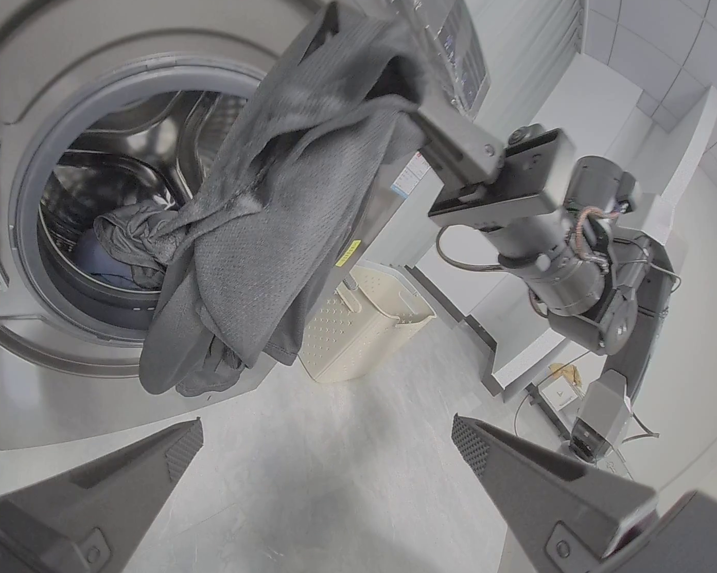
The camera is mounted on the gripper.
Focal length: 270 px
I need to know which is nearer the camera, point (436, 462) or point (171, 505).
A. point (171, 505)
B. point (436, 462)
A
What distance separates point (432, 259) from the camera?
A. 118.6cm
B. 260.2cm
B
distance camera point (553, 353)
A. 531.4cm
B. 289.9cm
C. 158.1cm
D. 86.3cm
C
